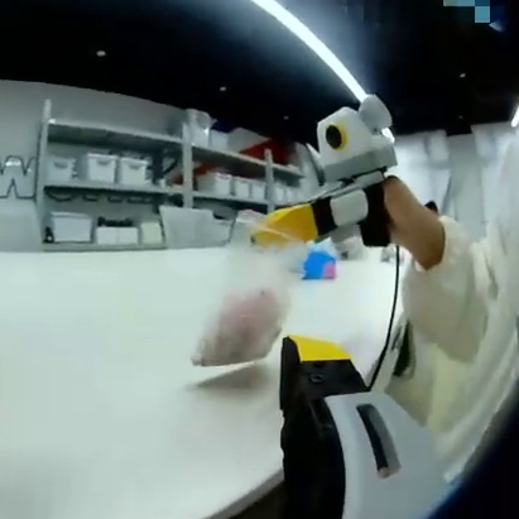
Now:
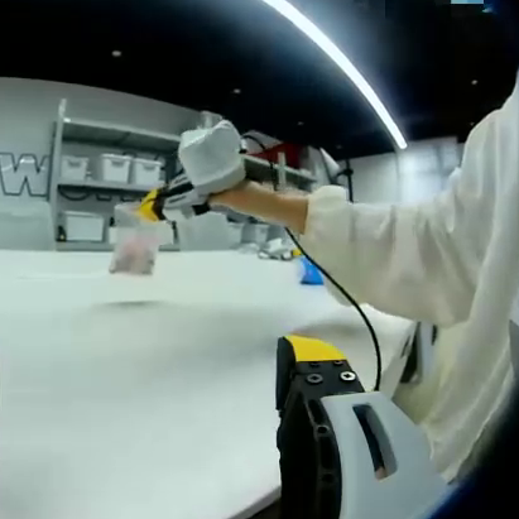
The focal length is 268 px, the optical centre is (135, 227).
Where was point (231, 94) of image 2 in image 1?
[217, 91]
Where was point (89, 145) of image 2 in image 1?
[74, 146]
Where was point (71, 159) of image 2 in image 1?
[57, 160]
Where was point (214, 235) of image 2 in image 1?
[201, 232]
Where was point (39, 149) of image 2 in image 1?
[25, 151]
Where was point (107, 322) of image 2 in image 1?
[94, 322]
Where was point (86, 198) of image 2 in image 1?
[73, 199]
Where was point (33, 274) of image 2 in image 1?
[20, 276]
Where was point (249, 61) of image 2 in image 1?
[234, 58]
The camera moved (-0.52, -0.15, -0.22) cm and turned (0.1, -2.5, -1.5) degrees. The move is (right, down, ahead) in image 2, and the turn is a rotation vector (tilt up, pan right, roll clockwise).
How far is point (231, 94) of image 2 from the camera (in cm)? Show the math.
Match in image 1: (217, 91)
Lens distortion: too large to triangulate
Depth by eye ≈ 316.6 cm
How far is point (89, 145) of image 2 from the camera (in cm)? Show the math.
Match in image 1: (74, 146)
Lens distortion: small
Without the rotation = (74, 146) rotated by (-0.1, 2.5, 1.5) degrees = (88, 146)
Shift in x = 88 − 89 = -1 px, too small to triangulate
Depth by eye ≈ 290.2 cm
